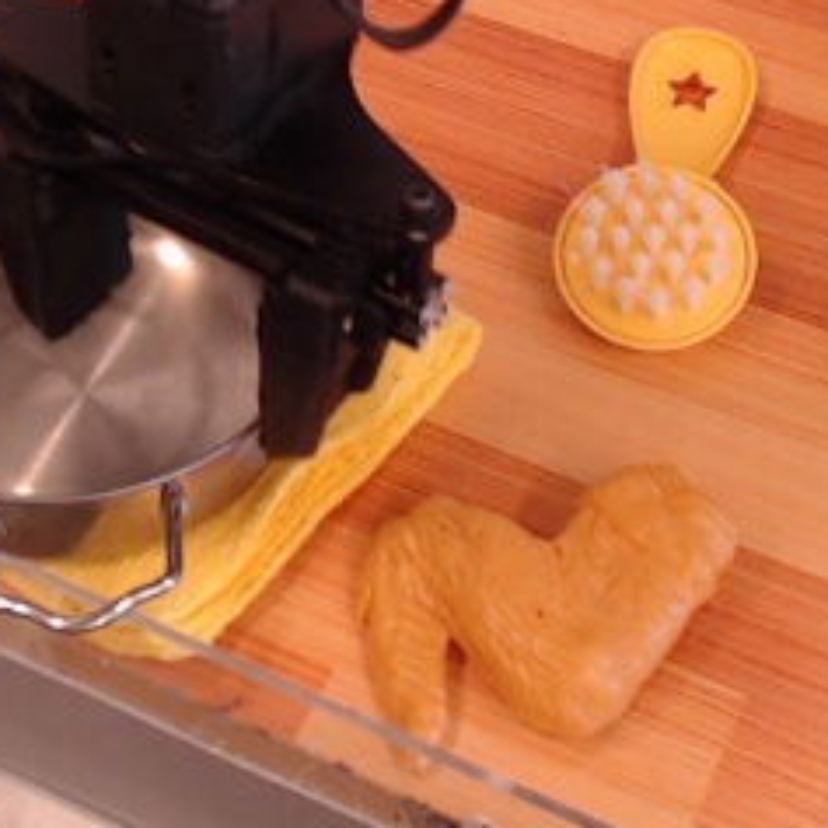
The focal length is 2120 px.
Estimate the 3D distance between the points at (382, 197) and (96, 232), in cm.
8.0
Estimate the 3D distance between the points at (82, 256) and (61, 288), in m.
0.007
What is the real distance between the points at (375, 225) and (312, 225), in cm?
2.7
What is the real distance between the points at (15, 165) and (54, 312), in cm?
4.0
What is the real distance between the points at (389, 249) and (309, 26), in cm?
4.0
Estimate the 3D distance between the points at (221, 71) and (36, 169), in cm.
5.6
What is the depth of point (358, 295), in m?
0.354
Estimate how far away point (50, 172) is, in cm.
38.3
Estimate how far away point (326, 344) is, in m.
0.355
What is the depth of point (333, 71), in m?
0.369
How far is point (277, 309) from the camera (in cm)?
35.7
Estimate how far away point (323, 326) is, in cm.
35.3
